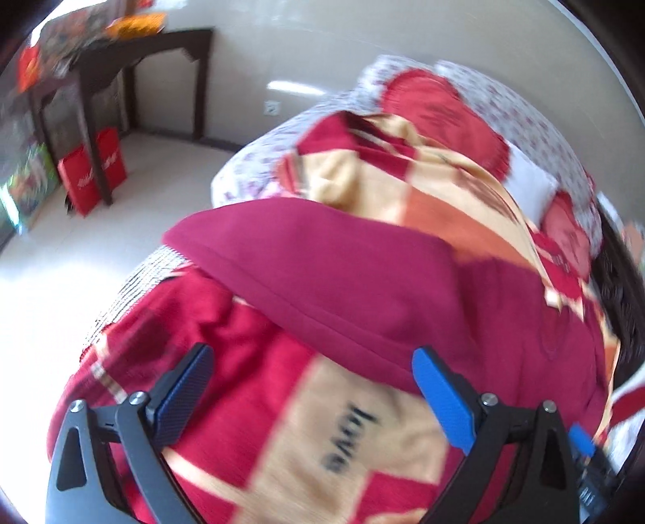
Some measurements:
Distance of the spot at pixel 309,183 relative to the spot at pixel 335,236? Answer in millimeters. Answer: 80 millimeters
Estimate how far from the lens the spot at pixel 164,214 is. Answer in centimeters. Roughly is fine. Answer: 94 centimeters
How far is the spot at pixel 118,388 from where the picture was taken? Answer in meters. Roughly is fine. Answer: 0.11 meters
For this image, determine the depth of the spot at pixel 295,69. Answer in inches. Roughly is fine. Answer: 36 inches
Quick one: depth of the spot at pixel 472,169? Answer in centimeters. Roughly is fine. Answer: 33 centimeters
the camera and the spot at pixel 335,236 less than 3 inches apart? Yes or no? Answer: No
